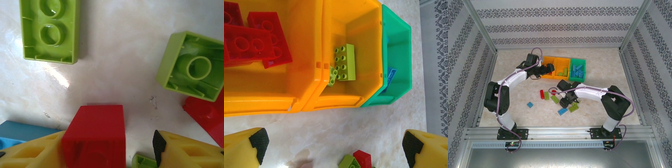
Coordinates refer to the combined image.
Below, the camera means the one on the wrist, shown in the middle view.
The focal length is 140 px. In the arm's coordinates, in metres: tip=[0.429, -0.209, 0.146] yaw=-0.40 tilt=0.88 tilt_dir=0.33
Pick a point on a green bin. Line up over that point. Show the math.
Green bin: pixel (399, 52)
Going straight down, the gripper lands at: (272, 115)
Gap right in the image ≈ 0.253 m
Gap up in the image ≈ 0.130 m
Image right, in the arm's axes = (cos(yaw), sin(yaw)) = (cos(-0.40), sin(-0.40)) = (0.921, -0.389)
Image up, in the arm's axes = (-sin(yaw), cos(yaw)) = (0.389, 0.921)
Move = gap right × image right + gap up × image up = 0.253 × (0.921, -0.389) + 0.130 × (0.389, 0.921) = (0.284, 0.021) m
Target = tip + move = (0.429, -0.209) + (0.284, 0.021) = (0.713, -0.188) m
Distance to move = √(0.284² + 0.021²) = 0.285 m
Lined up to begin with (within 0.02 m)? 0.285 ≥ 0.02, so no
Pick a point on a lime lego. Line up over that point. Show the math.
Lime lego: pixel (344, 62)
Going straight down, the gripper lands at: (272, 115)
Gap right in the image ≈ 0.108 m
Gap up in the image ≈ 0.087 m
Image right, in the arm's axes = (cos(yaw), sin(yaw)) = (cos(-0.40), sin(-0.40)) = (0.921, -0.389)
Image up, in the arm's axes = (-sin(yaw), cos(yaw)) = (0.389, 0.921)
Move = gap right × image right + gap up × image up = 0.108 × (0.921, -0.389) + 0.087 × (0.389, 0.921) = (0.133, 0.038) m
Target = tip + move = (0.429, -0.209) + (0.133, 0.038) = (0.562, -0.171) m
Distance to move = √(0.133² + 0.038²) = 0.138 m
Lined up to begin with (within 0.02 m)? 0.138 ≥ 0.02, so no
